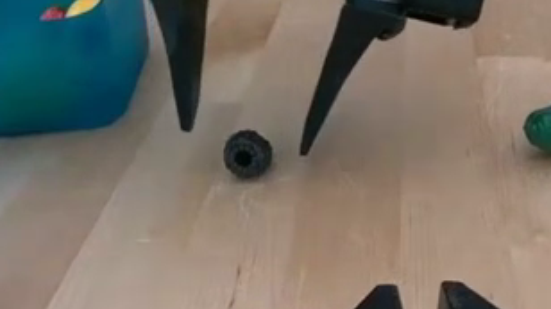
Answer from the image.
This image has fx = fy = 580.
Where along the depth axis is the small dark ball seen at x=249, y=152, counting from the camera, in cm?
The camera is 27.9 cm from the small dark ball seen at x=249, y=152.

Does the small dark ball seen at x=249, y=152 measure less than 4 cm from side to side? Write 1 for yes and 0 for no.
1

